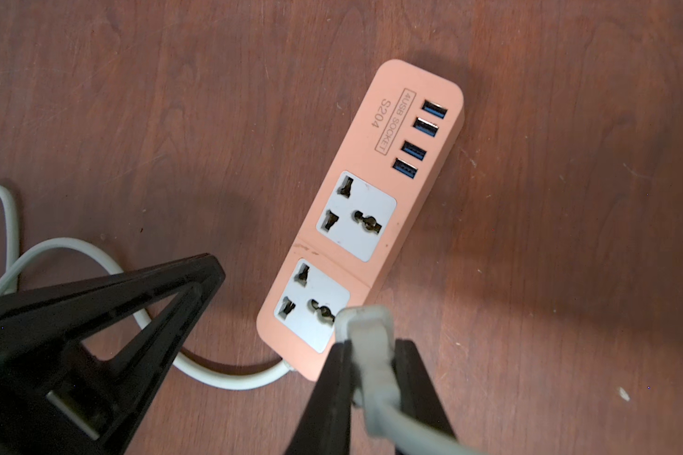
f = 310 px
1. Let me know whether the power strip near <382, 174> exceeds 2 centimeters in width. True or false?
true
